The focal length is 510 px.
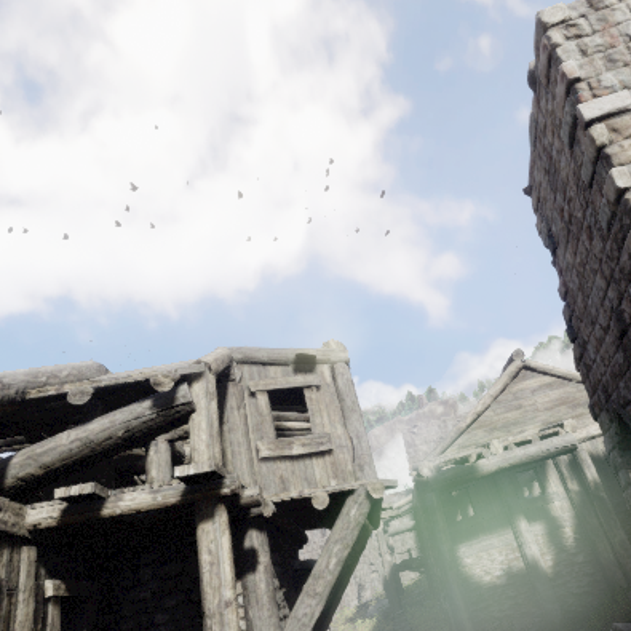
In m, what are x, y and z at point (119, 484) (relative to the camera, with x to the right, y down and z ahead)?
(-5.82, 5.17, 15.34)

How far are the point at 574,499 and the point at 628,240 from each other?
11299 millimetres

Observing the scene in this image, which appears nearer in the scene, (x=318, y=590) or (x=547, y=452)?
(x=318, y=590)

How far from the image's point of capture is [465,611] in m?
12.2

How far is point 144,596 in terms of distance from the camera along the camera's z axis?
7960 millimetres

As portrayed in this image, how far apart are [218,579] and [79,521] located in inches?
78.4

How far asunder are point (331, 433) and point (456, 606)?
280 inches

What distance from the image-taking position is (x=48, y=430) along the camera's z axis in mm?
11691

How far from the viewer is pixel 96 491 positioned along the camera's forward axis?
6.43 meters

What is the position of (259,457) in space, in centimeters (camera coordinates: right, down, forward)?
(-98, 263, 912)

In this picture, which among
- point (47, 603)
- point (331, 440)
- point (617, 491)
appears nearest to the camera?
point (47, 603)

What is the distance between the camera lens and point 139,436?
7.17 meters

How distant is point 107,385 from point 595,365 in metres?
9.07

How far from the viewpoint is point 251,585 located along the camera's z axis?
7908 millimetres

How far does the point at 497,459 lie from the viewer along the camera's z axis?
14.1 metres

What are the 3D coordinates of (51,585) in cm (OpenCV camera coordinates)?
(-350, 365, 675)

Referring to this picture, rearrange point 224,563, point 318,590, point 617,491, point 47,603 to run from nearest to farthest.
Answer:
point 224,563, point 47,603, point 318,590, point 617,491

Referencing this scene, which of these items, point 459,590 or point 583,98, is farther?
point 459,590

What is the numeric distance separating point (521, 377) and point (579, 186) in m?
10.3

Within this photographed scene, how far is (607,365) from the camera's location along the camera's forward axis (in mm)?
9146

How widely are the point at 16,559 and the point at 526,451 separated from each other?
1258 cm

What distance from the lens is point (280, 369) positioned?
33.0ft

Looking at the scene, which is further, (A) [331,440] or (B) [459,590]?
(B) [459,590]
